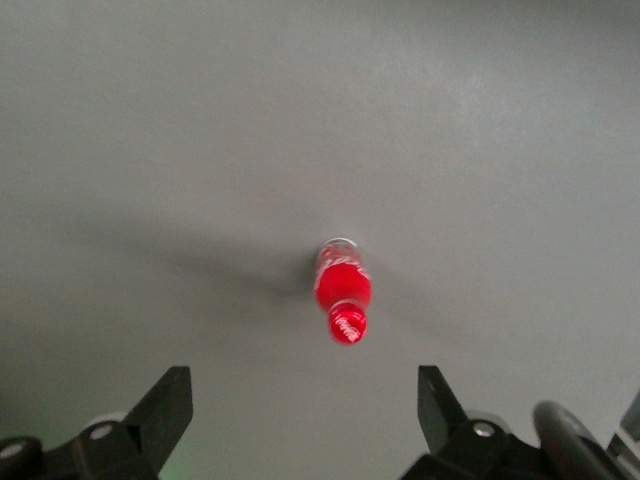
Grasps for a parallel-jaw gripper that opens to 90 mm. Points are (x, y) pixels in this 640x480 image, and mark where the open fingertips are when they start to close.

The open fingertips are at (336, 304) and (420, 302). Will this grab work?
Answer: No

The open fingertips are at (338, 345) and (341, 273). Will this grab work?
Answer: Yes

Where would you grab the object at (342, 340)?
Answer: [[313, 316], [375, 304]]

